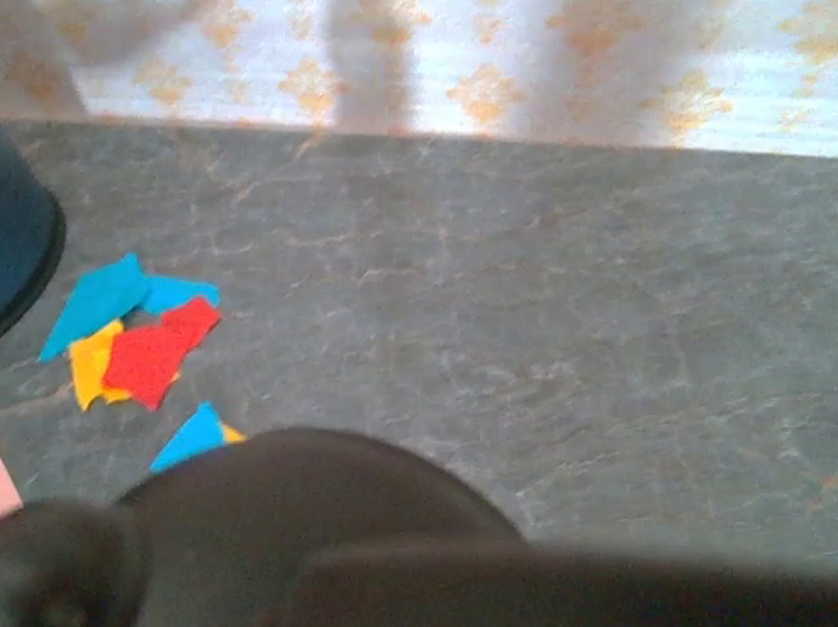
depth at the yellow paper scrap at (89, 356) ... 44.8 centimeters
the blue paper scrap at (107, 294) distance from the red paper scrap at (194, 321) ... 7.5 centimeters
